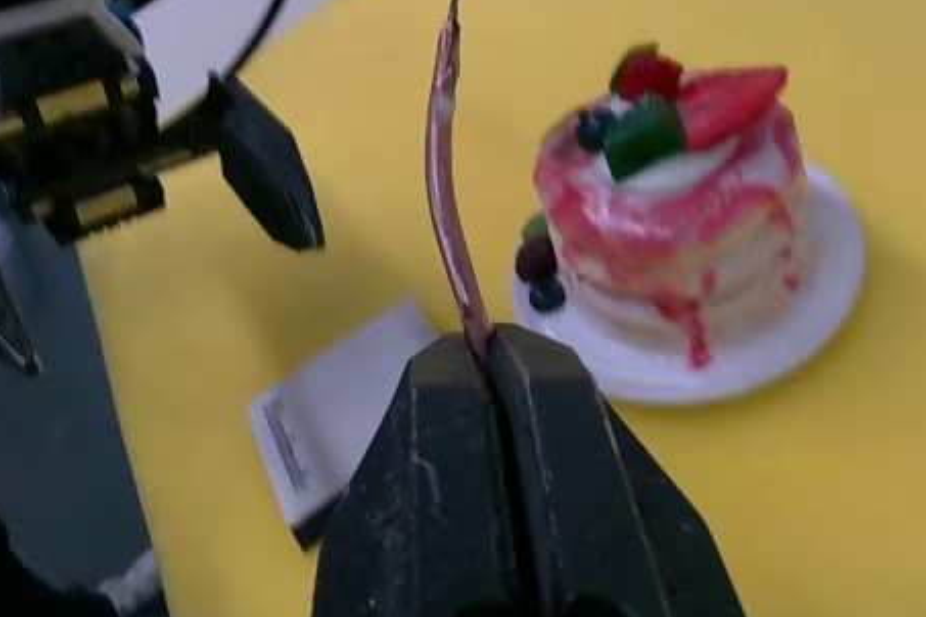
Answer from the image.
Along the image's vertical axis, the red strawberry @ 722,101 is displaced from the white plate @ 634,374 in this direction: up.
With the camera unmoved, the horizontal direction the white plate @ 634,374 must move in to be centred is left.
